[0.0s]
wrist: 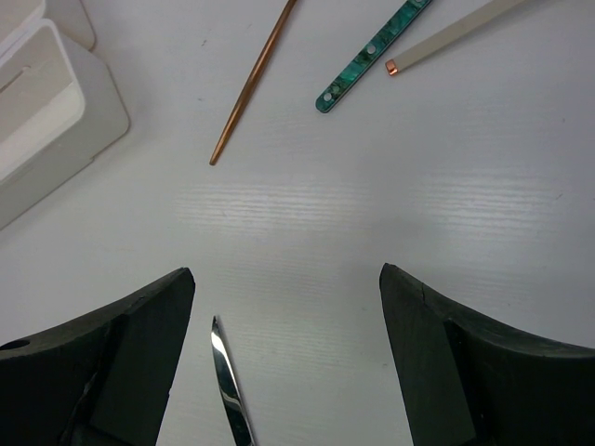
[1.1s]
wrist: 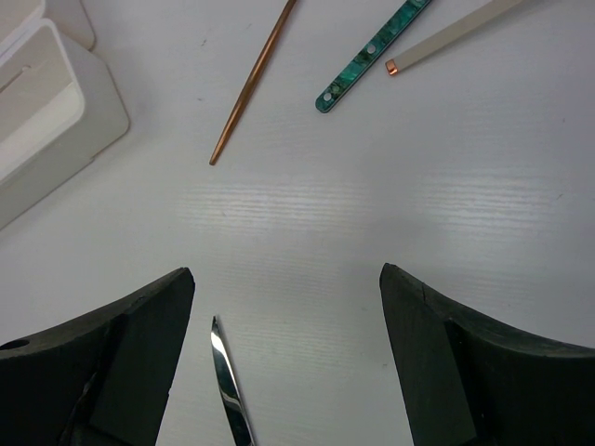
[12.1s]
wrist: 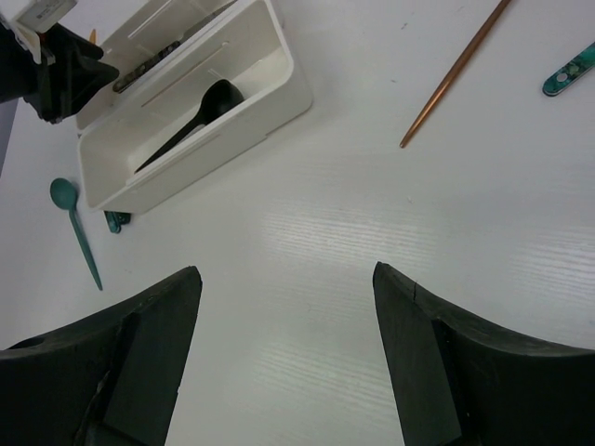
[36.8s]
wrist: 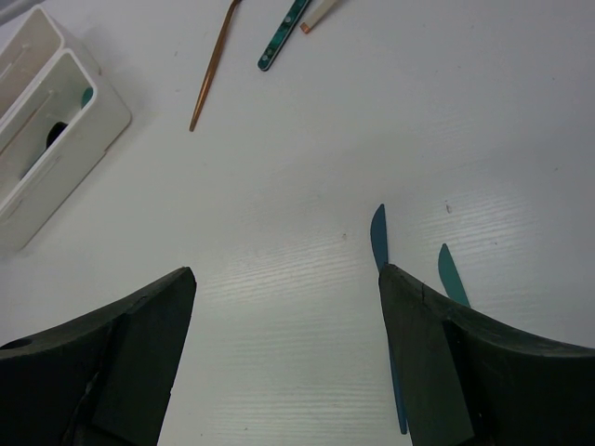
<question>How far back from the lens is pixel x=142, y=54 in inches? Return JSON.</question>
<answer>{"value_in": 18.4}</answer>
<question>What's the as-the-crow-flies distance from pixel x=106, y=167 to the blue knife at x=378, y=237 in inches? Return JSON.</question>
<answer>{"value_in": 13.8}</answer>
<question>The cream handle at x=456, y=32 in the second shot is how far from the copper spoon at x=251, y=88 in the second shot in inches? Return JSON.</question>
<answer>{"value_in": 6.2}</answer>
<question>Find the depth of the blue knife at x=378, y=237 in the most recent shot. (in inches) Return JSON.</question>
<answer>{"value_in": 12.9}</answer>
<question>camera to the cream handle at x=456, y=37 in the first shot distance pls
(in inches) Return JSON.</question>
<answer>{"value_in": 9.8}</answer>
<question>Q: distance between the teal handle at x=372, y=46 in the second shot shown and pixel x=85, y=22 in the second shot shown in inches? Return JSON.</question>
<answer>{"value_in": 11.0}</answer>
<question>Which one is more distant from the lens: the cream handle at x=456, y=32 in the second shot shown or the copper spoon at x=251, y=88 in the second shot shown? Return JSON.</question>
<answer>{"value": "copper spoon"}</answer>
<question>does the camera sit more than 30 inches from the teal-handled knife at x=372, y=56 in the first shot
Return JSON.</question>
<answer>{"value": false}</answer>
